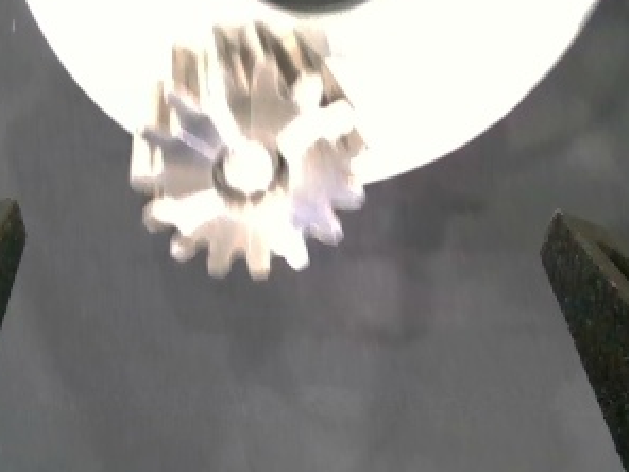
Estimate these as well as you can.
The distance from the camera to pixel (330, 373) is 23.2 centimetres.
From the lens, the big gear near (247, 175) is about 14.4 centimetres away.
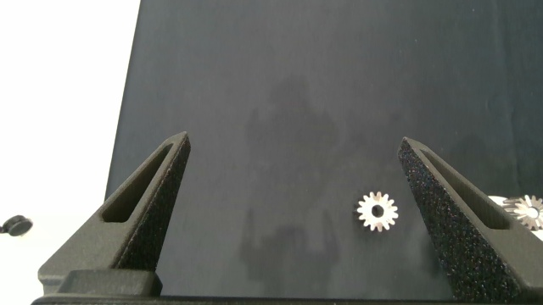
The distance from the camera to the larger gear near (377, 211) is 38.7 centimetres.
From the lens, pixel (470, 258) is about 7.8 centimetres away.
